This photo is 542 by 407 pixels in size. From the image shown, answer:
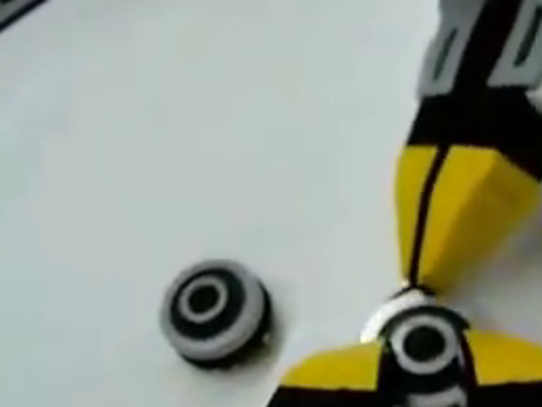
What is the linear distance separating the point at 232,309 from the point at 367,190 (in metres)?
0.087

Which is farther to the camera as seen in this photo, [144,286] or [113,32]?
[113,32]

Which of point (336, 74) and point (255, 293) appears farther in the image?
point (336, 74)

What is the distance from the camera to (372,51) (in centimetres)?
29.5

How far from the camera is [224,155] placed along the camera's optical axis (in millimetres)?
255

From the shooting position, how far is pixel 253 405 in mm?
146

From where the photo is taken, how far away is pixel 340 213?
0.197 metres

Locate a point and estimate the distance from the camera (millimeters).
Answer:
[434,276], 132 millimeters

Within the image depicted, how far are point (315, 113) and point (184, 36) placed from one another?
23.3 cm

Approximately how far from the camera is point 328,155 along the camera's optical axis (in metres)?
0.227

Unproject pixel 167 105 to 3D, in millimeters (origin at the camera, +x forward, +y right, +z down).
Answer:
(321, -80, -69)

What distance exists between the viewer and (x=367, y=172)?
209 mm

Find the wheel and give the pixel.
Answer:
(426, 343)

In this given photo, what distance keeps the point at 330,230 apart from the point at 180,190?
9.4cm

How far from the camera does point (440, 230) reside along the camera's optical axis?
0.421 feet

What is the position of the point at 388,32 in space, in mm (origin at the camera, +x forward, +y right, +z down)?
(312, 87, -131)

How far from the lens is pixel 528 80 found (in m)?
0.111

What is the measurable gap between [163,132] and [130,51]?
0.674ft

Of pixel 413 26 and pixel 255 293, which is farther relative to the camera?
pixel 413 26
